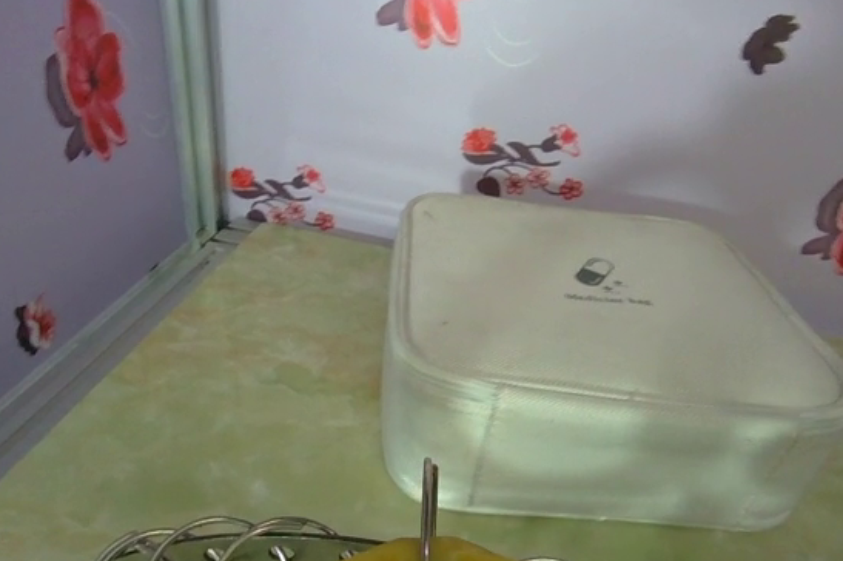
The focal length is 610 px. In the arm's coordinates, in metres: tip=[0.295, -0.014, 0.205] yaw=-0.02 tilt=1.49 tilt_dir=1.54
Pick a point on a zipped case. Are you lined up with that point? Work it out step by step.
Zipped case: pixel (601, 358)
Going straight down, the gripper lands: below the picture
Error right in the picture ≈ 0.105 m
Error up in the picture ≈ 0.197 m
Picture right, in the arm's axes = (cos(yaw), sin(yaw)) = (cos(-0.02), sin(-0.02)) = (1.000, -0.020)
Picture up, in the arm's axes = (-sin(yaw), cos(yaw)) = (0.020, 1.000)
Move = error right × picture right + error up × picture up = 0.105 × (1.000, -0.020) + 0.197 × (0.020, 1.000) = (0.109, 0.195) m
Target = tip + move = (0.295, -0.014) + (0.109, 0.195) = (0.404, 0.181) m
Length of the move = √(0.109² + 0.195²) = 0.223 m
Lined up (within 0.02 m)? 0.223 ≥ 0.02, so no
